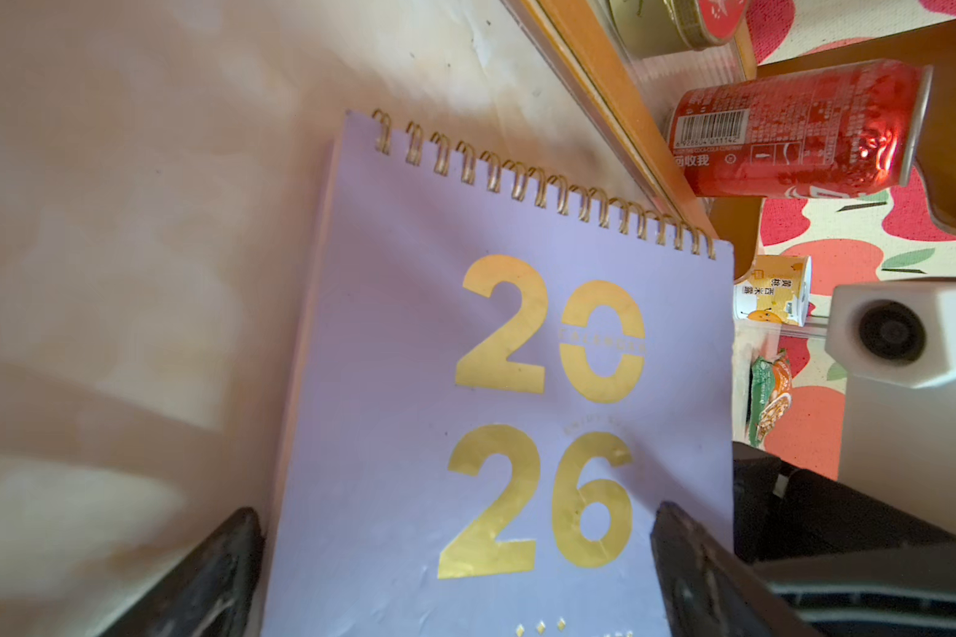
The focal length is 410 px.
The lilac cover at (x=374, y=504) lies roughly 0.8 in from the fingertips.
With respect to the gripper tips, the lateral displacement of the red can is 7.3 in right.
The red can has a depth from the camera of 8.4 in.
Aligning the fingers with the red can, as seen in the wrist camera, takes a vertical move of 2.4 in up.
